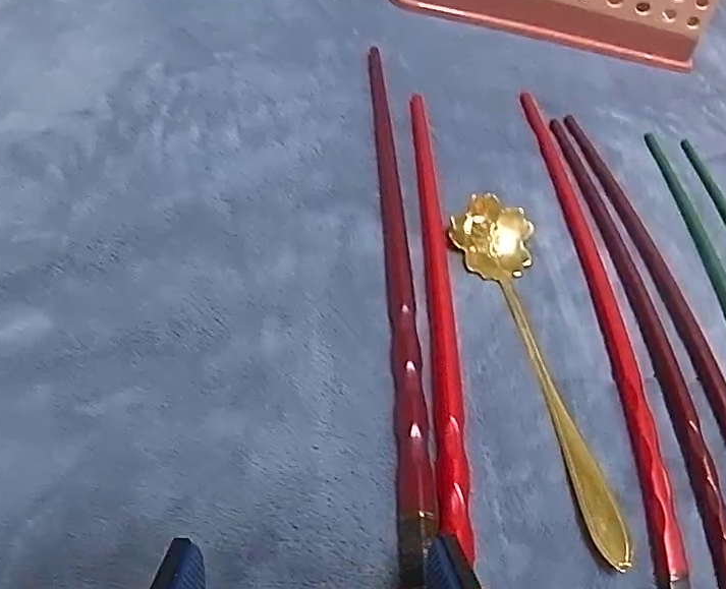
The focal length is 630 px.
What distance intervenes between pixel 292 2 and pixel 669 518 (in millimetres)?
275

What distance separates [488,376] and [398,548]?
0.06 metres

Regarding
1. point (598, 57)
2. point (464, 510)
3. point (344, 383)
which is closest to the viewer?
point (464, 510)

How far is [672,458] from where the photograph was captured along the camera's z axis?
164mm

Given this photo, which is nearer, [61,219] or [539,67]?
[61,219]

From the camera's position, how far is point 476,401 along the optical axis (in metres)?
0.17

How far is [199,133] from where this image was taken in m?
0.22

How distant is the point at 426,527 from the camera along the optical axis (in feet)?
0.46

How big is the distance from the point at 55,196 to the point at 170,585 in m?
0.15

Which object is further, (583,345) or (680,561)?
(583,345)

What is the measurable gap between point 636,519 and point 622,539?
11 millimetres

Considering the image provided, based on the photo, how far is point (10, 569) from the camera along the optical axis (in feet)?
0.39

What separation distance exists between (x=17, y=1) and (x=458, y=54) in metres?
0.23

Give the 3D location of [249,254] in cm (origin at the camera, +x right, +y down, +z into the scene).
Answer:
(-3.3, -1.2, 18.5)

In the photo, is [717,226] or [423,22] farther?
[423,22]

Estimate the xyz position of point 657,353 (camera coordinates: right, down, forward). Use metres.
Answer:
(0.094, 0.016, 0.184)

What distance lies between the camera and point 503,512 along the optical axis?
14.8 cm

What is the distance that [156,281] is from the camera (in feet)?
0.57

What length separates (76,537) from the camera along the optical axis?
5.04 inches

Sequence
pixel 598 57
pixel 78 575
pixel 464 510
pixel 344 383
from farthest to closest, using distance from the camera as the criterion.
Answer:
pixel 598 57
pixel 344 383
pixel 464 510
pixel 78 575

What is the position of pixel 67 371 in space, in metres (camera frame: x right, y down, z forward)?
(-0.079, 0.019, 0.153)

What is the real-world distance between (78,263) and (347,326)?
83 mm

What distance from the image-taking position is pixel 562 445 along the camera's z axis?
161mm
